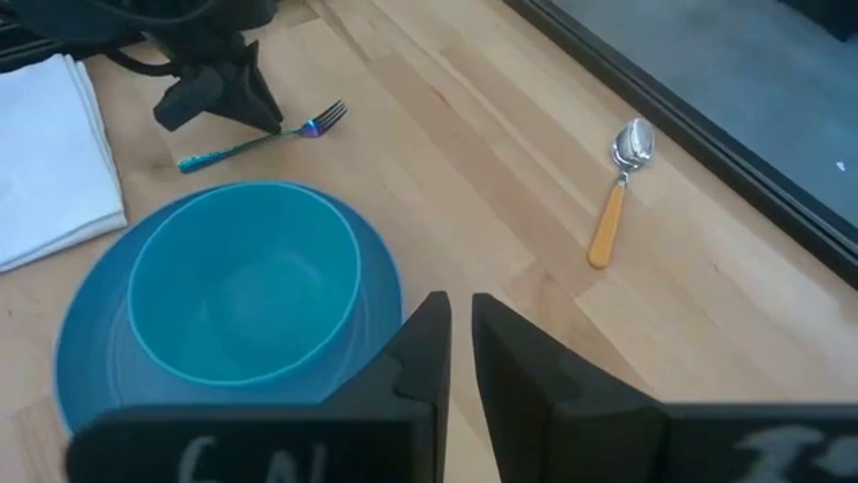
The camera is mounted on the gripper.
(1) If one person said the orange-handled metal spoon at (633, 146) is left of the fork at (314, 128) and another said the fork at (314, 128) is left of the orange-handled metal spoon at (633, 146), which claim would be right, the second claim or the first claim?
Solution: The second claim
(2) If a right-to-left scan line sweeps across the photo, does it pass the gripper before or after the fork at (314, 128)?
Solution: Before
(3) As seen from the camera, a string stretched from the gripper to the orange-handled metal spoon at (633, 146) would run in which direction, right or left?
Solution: Right
